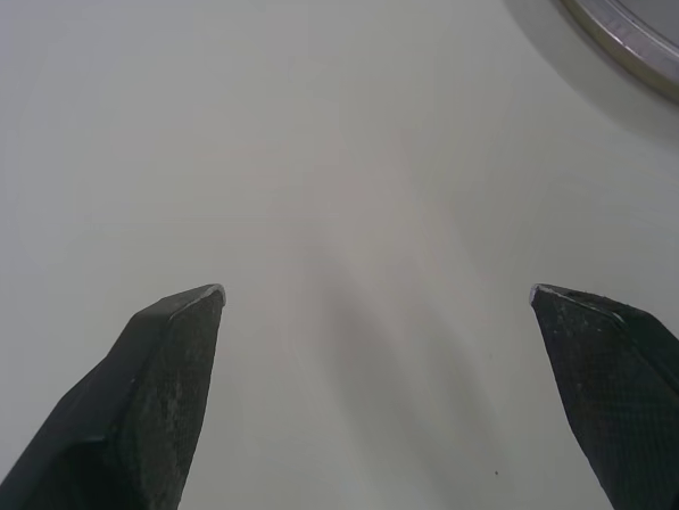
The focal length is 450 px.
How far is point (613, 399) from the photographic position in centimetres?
7.2

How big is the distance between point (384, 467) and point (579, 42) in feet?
0.528

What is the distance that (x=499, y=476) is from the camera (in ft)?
0.428

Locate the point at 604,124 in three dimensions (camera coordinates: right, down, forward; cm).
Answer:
(9.1, -4.5, 15.1)

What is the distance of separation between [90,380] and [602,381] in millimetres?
80

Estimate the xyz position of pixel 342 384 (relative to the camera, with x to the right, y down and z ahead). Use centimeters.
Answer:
(0.1, 4.4, 15.1)

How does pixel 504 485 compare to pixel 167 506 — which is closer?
pixel 167 506

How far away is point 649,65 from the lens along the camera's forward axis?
13.9 cm

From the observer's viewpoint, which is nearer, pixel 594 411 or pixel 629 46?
pixel 594 411

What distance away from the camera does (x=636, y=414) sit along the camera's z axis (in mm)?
67

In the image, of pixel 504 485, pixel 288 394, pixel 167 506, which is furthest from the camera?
pixel 288 394

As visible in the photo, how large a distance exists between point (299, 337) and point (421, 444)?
0.175ft

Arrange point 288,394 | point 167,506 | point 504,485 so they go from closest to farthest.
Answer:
point 167,506, point 504,485, point 288,394

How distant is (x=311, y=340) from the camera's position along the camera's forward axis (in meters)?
0.157

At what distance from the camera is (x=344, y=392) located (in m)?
0.151

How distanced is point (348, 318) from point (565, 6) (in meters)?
0.138

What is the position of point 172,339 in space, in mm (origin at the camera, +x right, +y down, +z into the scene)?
(-27, 13, 71)

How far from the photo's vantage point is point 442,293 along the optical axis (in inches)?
5.90

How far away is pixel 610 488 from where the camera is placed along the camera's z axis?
0.241 feet

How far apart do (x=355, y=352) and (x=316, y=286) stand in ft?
0.089

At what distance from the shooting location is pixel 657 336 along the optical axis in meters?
0.068
